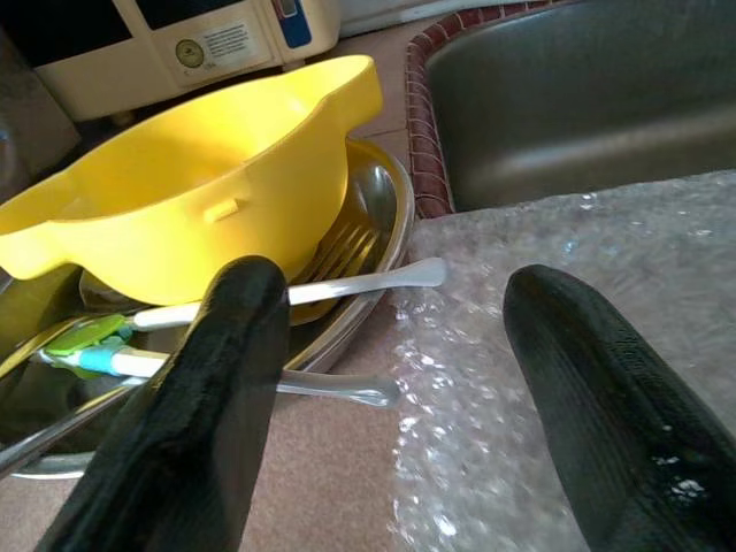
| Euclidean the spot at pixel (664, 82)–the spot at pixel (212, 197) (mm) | 437 |
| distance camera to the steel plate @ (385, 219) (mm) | 162 |
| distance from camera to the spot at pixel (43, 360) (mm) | 154 |
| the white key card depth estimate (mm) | not visible |
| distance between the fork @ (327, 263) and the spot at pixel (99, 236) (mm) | 71 |
